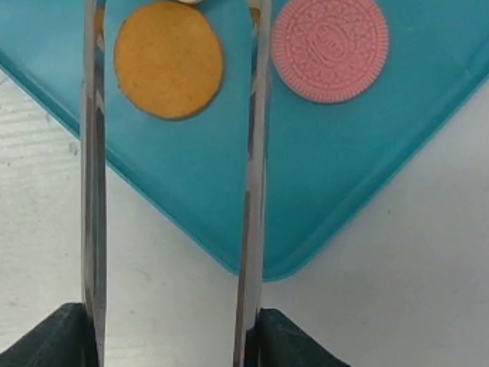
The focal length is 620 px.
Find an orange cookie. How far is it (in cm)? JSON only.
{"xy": [165, 47], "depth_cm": 23.2}
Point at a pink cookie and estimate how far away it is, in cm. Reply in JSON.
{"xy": [329, 26], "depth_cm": 23.4}
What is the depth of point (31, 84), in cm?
24.2
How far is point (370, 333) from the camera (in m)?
0.255
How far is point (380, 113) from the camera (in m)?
0.243
